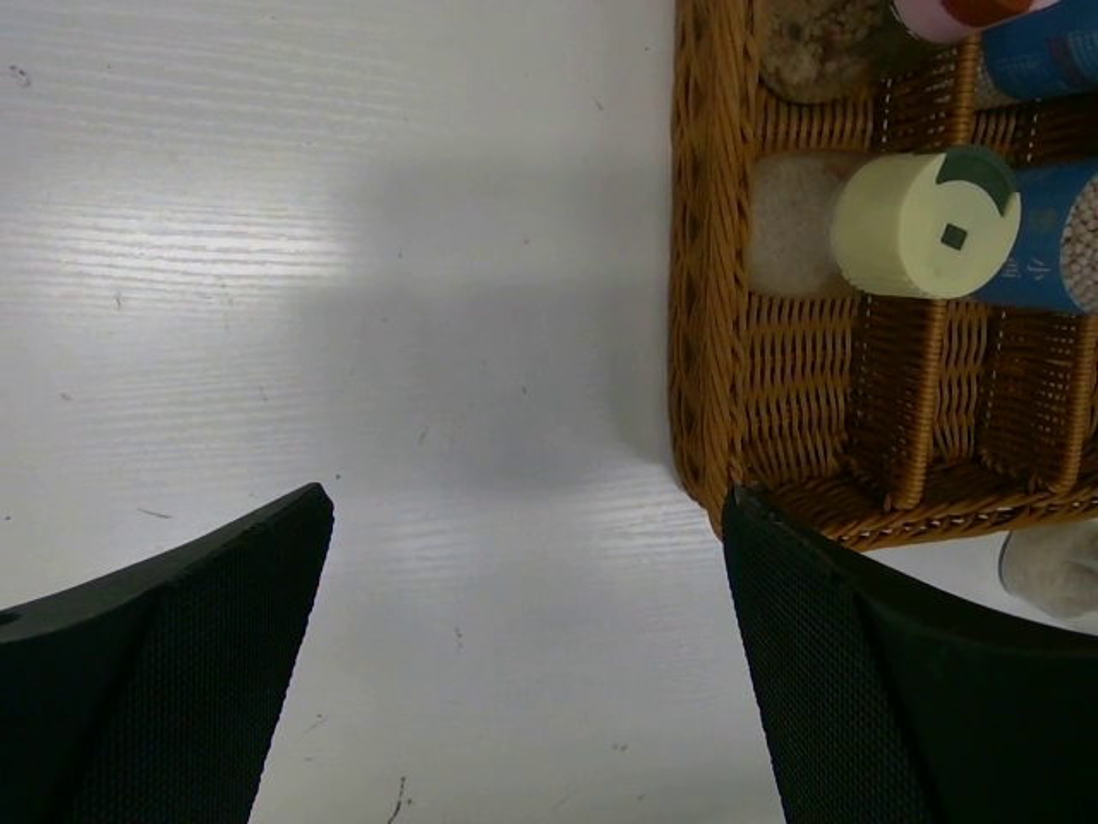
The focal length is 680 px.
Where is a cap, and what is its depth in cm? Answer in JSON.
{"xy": [923, 227], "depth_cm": 20.6}
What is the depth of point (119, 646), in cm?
7.8
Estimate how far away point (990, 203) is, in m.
0.211
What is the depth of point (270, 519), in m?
0.119
